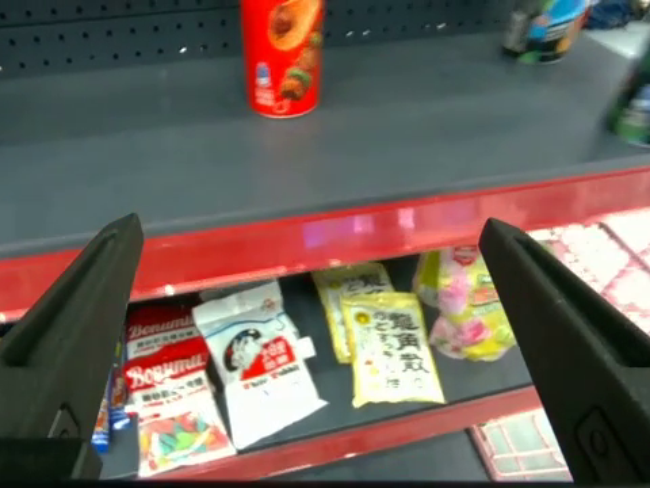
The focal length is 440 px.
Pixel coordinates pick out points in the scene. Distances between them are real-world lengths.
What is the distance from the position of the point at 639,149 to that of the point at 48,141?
19.71 inches

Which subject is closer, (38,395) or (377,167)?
(38,395)

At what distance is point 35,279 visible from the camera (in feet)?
0.886

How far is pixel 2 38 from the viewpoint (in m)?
0.442

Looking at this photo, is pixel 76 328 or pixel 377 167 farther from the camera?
pixel 377 167

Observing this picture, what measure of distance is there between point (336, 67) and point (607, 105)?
0.271 m

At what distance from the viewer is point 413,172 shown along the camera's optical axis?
350 millimetres

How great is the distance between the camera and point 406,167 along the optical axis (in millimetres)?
357

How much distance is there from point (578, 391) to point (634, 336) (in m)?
0.015

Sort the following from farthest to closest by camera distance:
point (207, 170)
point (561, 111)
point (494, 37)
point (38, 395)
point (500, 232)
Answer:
point (494, 37) > point (561, 111) > point (207, 170) > point (500, 232) > point (38, 395)

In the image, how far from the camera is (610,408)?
0.082m

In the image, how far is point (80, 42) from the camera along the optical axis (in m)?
0.466

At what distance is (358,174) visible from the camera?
0.346 m

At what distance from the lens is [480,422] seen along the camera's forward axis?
70.4cm

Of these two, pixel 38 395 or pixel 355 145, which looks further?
pixel 355 145

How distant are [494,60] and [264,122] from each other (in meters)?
0.302

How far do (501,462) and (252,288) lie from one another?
0.729 m

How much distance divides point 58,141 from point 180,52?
0.199 meters

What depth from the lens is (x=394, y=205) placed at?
1.068ft

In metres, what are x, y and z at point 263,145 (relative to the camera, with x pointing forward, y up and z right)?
(0.374, 0.083, -0.053)

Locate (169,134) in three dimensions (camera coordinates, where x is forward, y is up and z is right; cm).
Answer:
(38.6, 9.7, -13.9)

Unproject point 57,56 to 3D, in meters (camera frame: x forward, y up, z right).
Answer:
(0.468, 0.210, -0.298)

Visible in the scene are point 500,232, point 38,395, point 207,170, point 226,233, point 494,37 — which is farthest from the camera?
point 494,37
